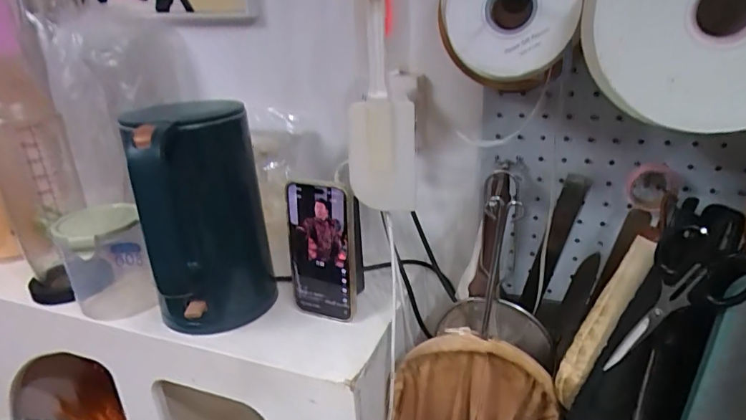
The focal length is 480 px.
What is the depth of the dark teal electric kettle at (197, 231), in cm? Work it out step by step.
Edge pixels: (179, 103), (226, 331)
Physical size across the line of sight ≈ 25.1 cm
Size in pixels = √((226 − 179)² + (331 − 103)²) = 233 px
Depth = focal length × physical size ÷ size in pixels = 480 × 25.1 ÷ 233 = 51.7 cm
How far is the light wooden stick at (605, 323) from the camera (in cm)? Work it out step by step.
Edge pixels: (649, 239), (558, 399)
Physical size across the line of sight ≈ 17.8 cm
Size in pixels = √((649 − 558)² + (399 − 239)²) = 184 px
Depth = focal length × physical size ÷ size in pixels = 480 × 17.8 ÷ 184 = 46.4 cm
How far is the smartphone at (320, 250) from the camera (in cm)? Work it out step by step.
Edge pixels: (316, 182), (325, 316)
Physical size across the line of sight ≈ 14.9 cm
Size in pixels = √((325 − 316)² + (316 − 182)²) = 134 px
Depth = focal length × physical size ÷ size in pixels = 480 × 14.9 ÷ 134 = 53.4 cm
